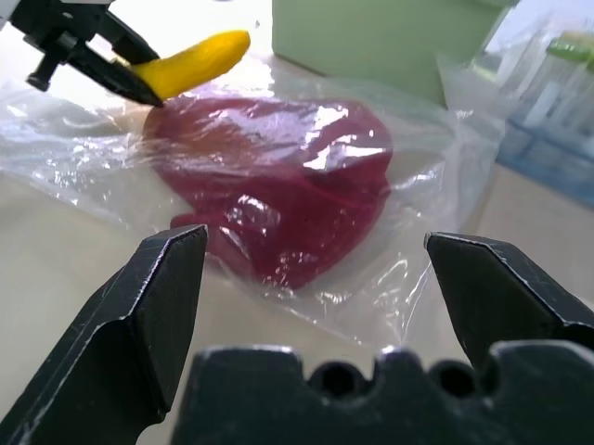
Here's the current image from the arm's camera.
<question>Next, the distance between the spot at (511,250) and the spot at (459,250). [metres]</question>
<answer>0.013 m</answer>
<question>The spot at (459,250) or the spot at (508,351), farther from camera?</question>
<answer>the spot at (459,250)</answer>
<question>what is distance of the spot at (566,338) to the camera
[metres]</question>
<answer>0.057 m</answer>
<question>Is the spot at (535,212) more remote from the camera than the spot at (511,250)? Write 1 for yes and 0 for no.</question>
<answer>1</answer>
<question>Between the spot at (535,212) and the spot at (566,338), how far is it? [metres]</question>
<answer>0.274 m</answer>
